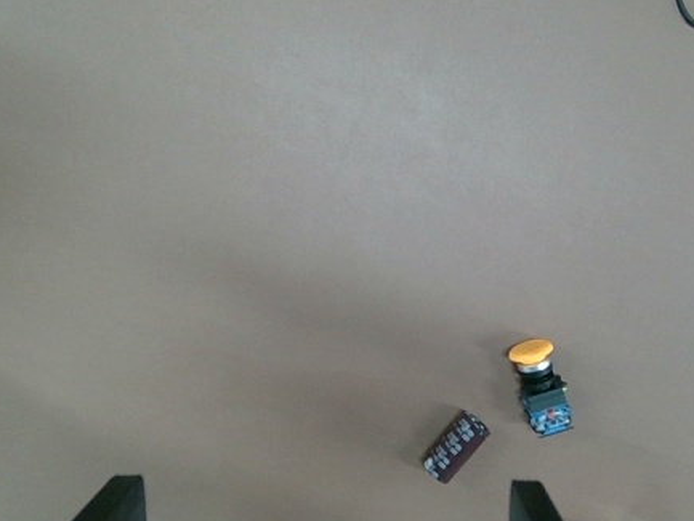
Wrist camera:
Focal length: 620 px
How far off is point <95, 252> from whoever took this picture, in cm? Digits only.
56.8

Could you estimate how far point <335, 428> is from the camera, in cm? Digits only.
57.1

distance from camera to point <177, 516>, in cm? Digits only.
58.9

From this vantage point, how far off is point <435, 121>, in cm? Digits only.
53.6

